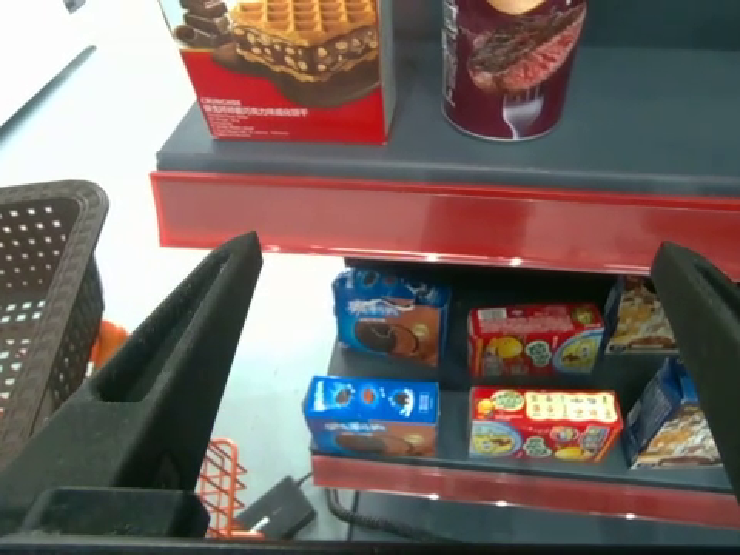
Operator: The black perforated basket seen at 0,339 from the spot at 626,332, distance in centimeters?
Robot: around 58.2 centimeters
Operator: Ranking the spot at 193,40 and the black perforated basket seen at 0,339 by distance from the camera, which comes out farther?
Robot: the black perforated basket seen at 0,339
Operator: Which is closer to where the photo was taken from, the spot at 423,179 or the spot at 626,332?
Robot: the spot at 423,179
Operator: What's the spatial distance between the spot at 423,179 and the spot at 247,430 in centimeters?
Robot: around 100.9 centimeters
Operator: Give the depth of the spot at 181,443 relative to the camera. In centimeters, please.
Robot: around 9.0 centimeters
